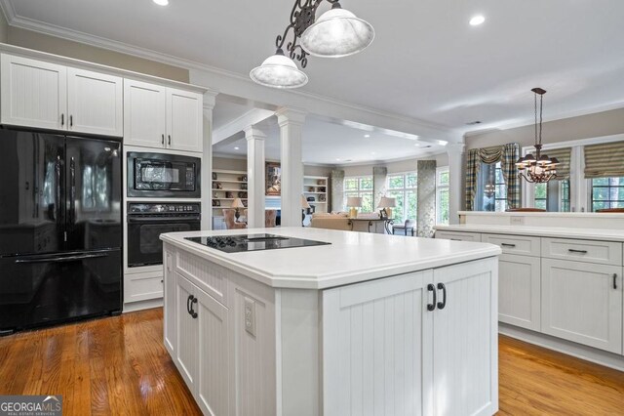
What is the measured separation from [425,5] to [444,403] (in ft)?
9.60

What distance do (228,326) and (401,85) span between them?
428 cm

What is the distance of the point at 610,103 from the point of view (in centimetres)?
539

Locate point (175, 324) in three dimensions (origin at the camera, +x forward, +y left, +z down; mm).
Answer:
(1935, 808, 692)

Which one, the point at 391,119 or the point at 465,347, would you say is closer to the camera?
the point at 465,347

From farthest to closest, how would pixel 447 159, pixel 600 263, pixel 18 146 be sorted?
pixel 447 159 → pixel 18 146 → pixel 600 263

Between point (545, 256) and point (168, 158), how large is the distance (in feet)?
11.3

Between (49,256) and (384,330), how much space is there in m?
2.94

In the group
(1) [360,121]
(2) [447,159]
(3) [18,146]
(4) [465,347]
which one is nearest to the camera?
(4) [465,347]

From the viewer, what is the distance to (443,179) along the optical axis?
9.77 metres

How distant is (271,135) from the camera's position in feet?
24.6

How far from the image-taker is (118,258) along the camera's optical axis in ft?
10.1

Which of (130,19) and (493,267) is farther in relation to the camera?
(130,19)

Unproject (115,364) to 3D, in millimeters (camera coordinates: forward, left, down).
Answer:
(2170, 1308, 1042)

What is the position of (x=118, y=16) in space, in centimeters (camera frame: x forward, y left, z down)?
(286, 170, -168)

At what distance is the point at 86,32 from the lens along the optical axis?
123 inches

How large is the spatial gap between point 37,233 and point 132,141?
111cm

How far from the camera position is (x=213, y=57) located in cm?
366

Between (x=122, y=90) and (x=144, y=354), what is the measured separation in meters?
2.38

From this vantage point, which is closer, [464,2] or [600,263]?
[600,263]

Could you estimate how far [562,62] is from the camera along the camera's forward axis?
3.84m

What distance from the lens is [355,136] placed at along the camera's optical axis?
304 inches

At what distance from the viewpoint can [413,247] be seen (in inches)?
60.1
